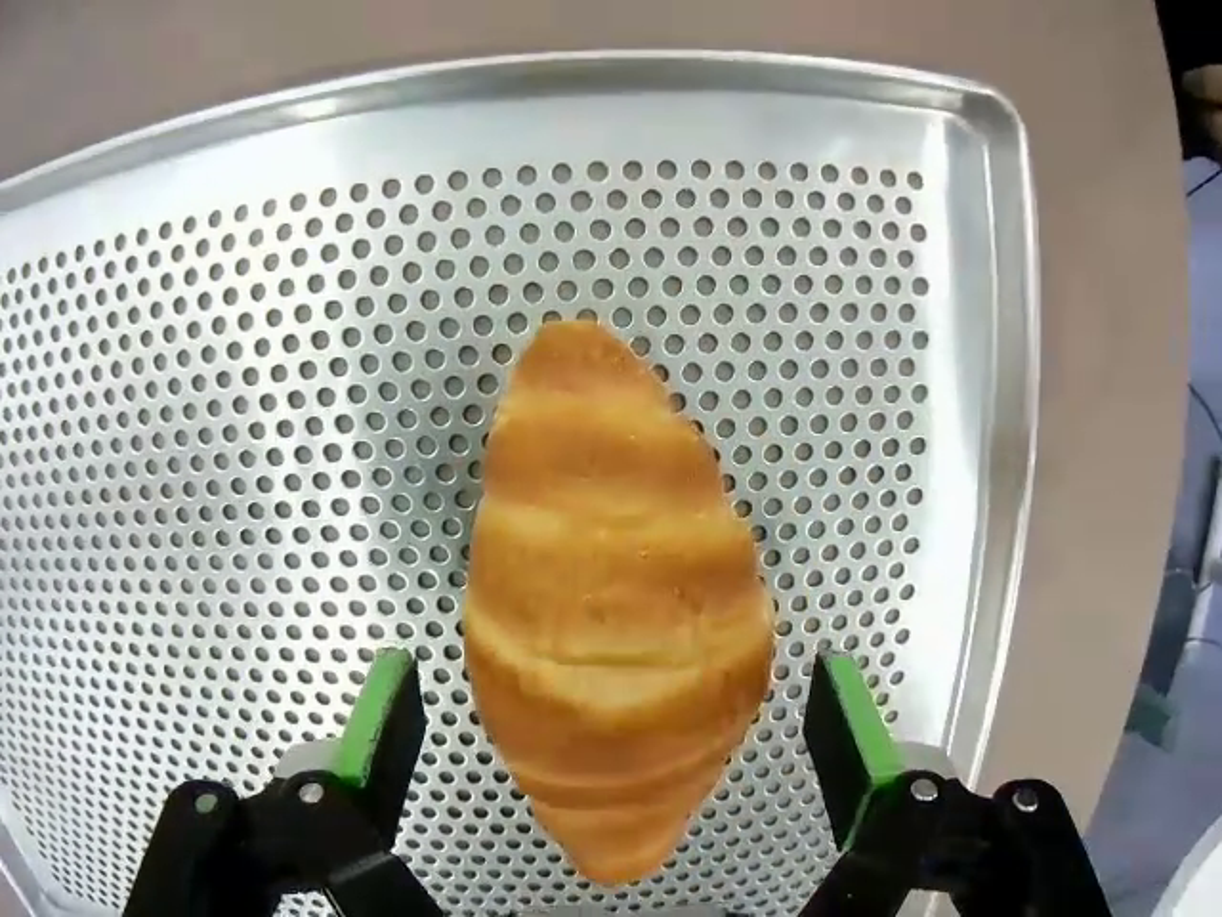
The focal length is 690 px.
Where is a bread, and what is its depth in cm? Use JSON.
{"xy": [617, 616], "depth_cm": 12.7}
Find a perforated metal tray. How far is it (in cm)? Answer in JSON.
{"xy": [273, 300], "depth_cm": 15.5}
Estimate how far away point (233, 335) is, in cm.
15.7
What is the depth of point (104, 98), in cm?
14.0
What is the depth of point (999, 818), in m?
0.079
